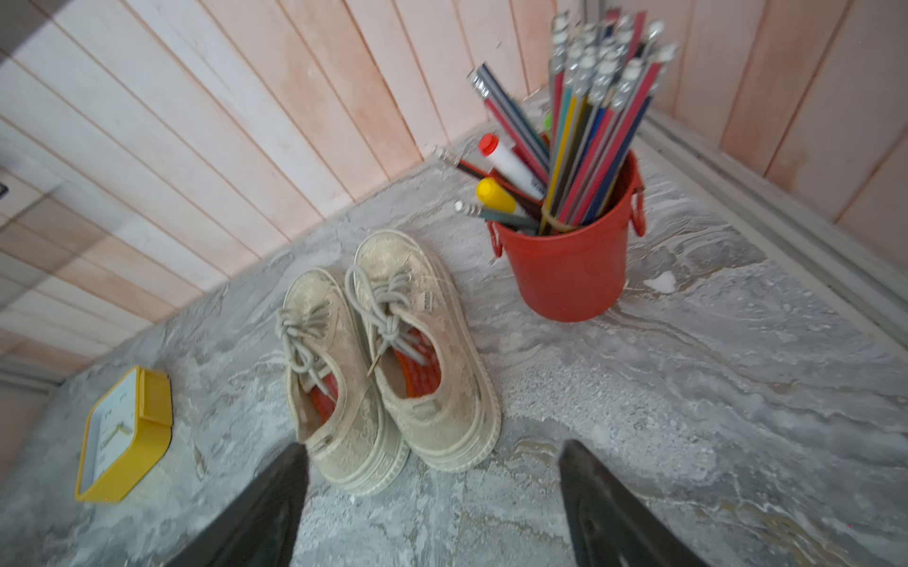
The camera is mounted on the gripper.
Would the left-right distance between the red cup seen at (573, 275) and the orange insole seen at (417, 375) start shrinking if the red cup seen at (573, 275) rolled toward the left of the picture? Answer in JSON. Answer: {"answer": "yes"}
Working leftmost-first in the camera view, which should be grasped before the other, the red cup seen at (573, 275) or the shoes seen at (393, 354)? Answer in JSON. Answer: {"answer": "the shoes"}
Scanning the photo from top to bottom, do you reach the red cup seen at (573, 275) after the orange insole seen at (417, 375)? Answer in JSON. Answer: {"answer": "no"}
